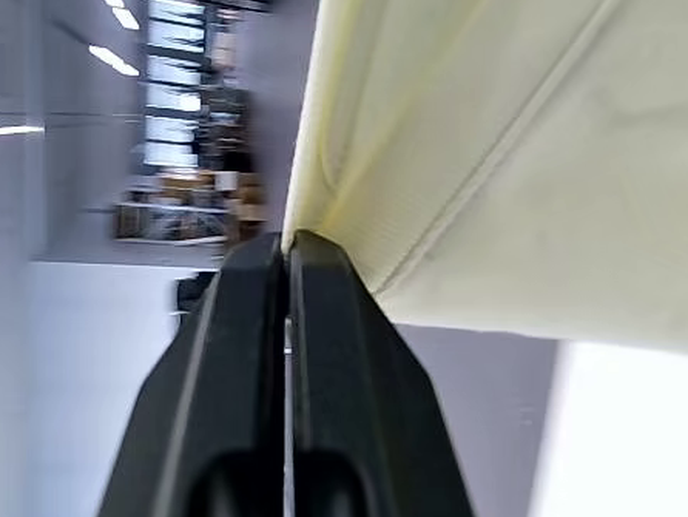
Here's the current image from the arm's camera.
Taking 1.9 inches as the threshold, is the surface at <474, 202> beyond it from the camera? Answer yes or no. Yes.
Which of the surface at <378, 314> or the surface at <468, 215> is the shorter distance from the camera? The surface at <378, 314>.
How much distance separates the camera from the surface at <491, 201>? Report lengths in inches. Around 4.0 inches.
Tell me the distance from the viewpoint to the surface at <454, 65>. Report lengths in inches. Around 3.5 inches.
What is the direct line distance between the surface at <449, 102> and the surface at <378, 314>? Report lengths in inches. Around 1.9 inches.
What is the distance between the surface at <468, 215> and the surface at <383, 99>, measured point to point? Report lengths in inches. Around 1.2 inches.
